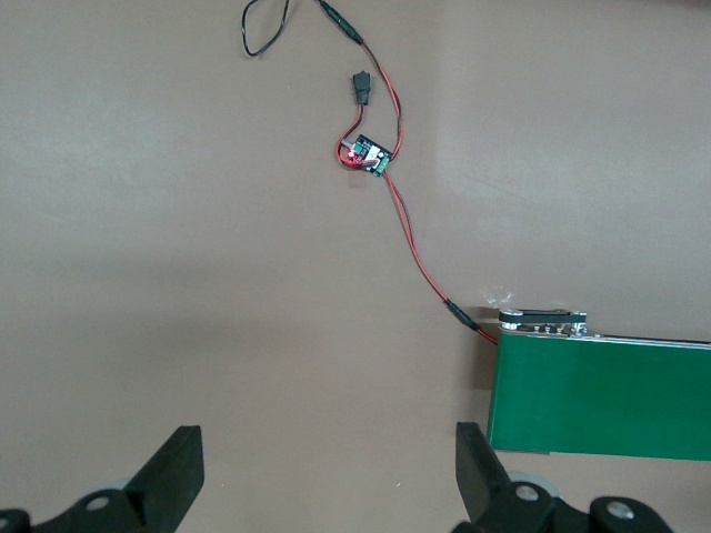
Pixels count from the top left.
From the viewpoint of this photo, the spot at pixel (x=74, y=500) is 0.61 meters away.
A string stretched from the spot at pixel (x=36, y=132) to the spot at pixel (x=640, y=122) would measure 0.78 meters.
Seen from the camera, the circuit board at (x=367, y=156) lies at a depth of 0.55 meters.
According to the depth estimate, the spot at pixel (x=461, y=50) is 0.54 meters from the camera.
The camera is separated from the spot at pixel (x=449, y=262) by 0.58 meters.
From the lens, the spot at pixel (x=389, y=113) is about 0.55 meters away.
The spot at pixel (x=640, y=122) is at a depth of 0.56 meters.
